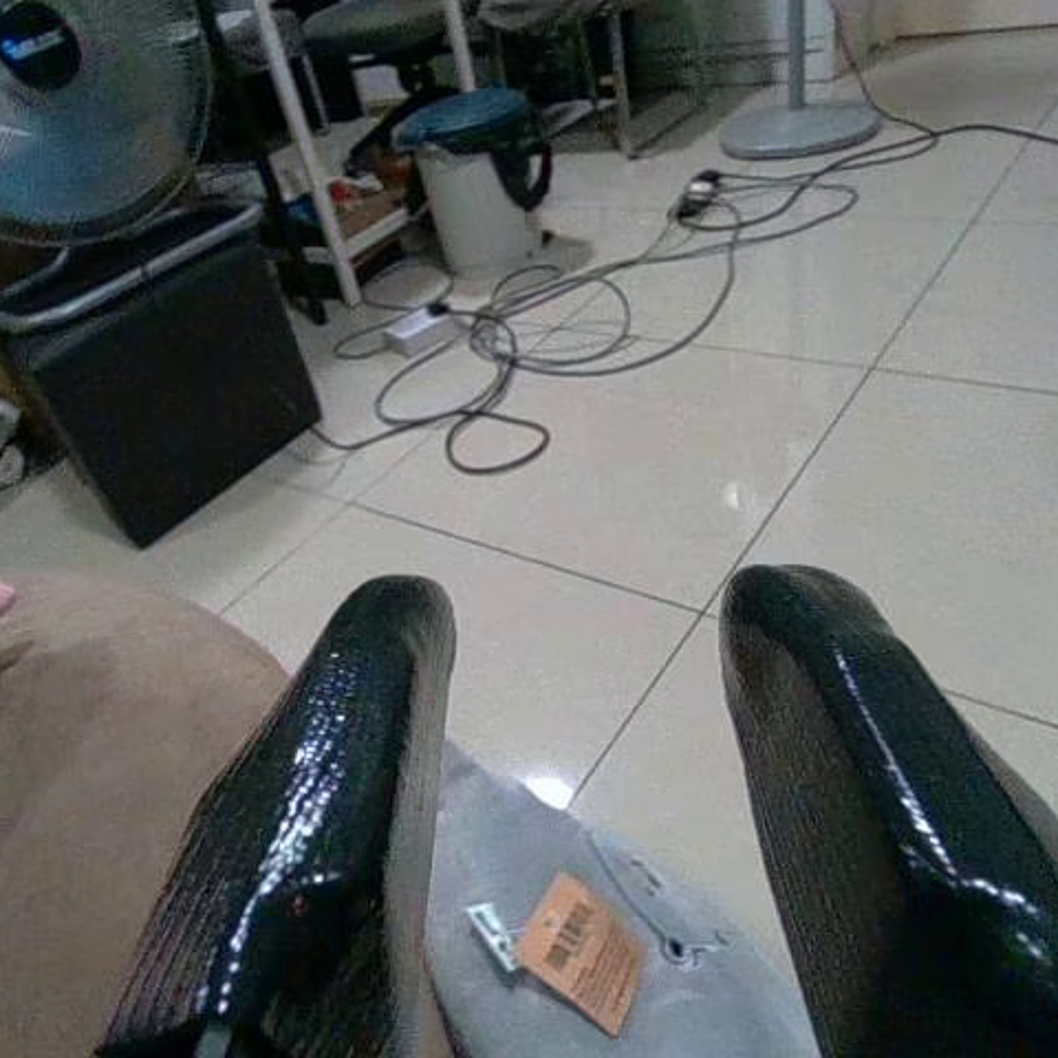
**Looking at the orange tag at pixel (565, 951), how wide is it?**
4.7 centimeters.

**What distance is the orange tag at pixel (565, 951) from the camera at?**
35.1 centimeters.

